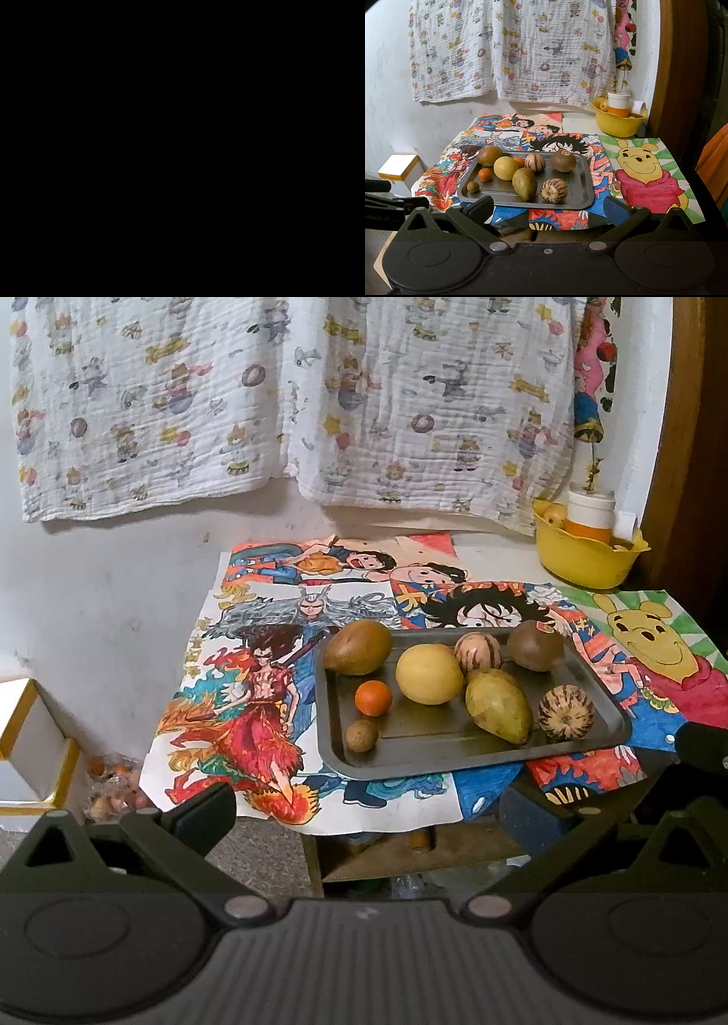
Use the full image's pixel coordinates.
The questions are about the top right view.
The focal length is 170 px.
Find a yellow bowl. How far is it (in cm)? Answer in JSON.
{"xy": [620, 125], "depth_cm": 52.2}
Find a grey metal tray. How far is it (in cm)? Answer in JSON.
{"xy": [581, 182], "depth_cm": 39.8}
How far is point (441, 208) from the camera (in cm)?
31.8
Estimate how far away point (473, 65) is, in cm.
57.9
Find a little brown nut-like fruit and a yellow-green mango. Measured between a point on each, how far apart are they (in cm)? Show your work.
Little brown nut-like fruit: pixel (473, 186), depth ≈ 35.4 cm
Yellow-green mango: pixel (524, 184), depth ≈ 33.4 cm
Offset across the image ≈ 12.4 cm
Depth offset = 35.4 − 33.4 = 2.0 cm
Total distance = √(offset across the image² + depth offset²) = √(12.4² + 2.0²) = 12.6 cm
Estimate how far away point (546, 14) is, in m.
0.461
